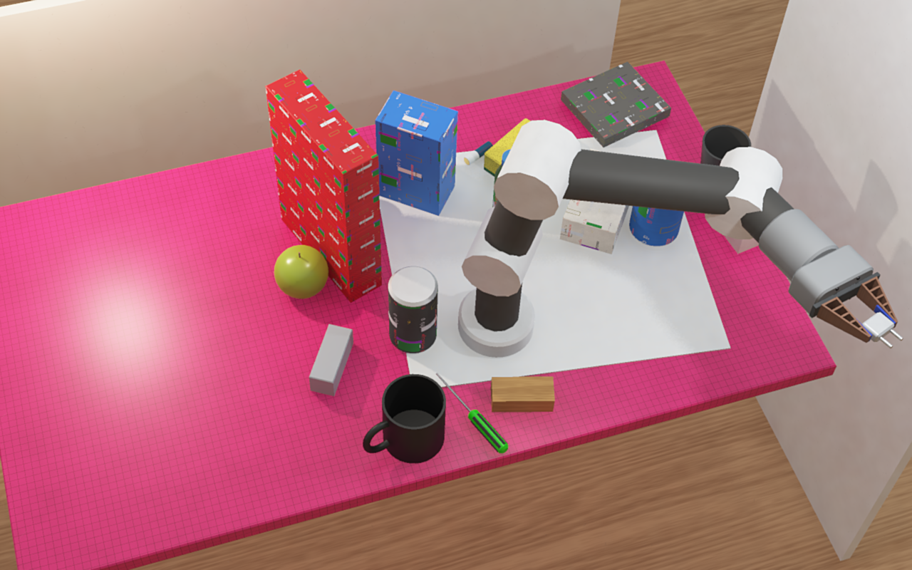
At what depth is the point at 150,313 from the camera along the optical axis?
6.420 feet

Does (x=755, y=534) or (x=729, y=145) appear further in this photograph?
(x=755, y=534)

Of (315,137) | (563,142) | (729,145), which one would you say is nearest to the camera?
(563,142)

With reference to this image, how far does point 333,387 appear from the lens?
1866mm

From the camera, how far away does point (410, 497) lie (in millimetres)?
2648

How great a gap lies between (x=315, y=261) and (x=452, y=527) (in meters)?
0.854

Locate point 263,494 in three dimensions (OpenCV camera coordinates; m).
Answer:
(-0.248, 0.270, 1.798)

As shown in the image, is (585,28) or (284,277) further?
(585,28)

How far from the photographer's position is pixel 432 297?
1.836 m

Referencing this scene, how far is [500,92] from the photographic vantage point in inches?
99.25

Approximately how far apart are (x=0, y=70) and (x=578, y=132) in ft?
2.915

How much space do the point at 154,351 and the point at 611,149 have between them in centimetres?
75.8

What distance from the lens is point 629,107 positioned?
2.176 metres

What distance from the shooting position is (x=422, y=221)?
2061 millimetres

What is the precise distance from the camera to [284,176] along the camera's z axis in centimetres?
194.6

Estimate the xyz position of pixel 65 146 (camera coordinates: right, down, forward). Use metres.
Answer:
(-0.639, -0.227, 2.286)

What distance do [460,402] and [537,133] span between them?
1.395ft
